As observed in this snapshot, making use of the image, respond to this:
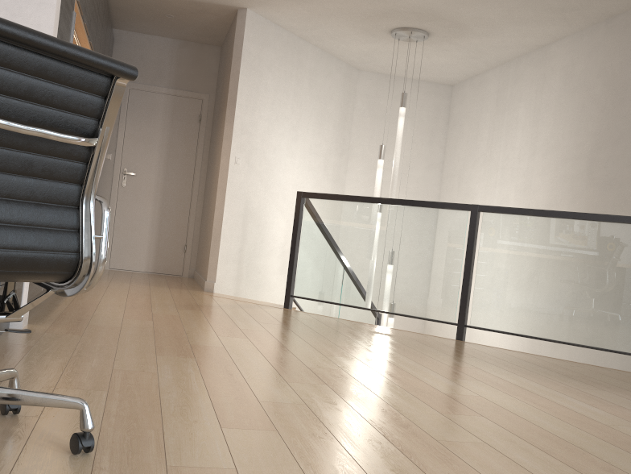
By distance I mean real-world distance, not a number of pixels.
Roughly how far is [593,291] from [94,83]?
13.1 feet

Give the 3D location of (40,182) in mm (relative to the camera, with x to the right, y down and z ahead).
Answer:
(-666, -132, 1708)

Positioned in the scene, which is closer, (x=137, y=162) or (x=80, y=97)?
(x=80, y=97)

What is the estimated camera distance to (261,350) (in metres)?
3.76

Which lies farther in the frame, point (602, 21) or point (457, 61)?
point (457, 61)

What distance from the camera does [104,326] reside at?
390 centimetres

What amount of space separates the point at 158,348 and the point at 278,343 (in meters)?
0.83

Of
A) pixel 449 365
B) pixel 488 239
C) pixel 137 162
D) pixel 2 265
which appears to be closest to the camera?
pixel 2 265

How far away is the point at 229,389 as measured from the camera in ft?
9.00

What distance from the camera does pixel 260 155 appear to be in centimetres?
713

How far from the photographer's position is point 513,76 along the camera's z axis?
7.45 m

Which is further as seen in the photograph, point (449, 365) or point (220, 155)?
point (220, 155)

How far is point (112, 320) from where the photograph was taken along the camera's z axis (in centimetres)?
417

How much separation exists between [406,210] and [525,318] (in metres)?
1.21

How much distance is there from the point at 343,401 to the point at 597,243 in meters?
2.79

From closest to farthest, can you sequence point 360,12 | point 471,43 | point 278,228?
1. point 360,12
2. point 471,43
3. point 278,228

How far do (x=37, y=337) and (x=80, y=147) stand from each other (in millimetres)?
1874

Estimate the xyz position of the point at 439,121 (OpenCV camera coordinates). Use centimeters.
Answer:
(153, -143, 891)

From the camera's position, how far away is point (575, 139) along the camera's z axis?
6247 millimetres

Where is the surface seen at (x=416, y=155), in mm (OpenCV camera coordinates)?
(1243, -997, 8858)

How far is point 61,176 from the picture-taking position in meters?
1.75

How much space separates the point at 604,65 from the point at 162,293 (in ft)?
13.6

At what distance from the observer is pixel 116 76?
1.73 meters
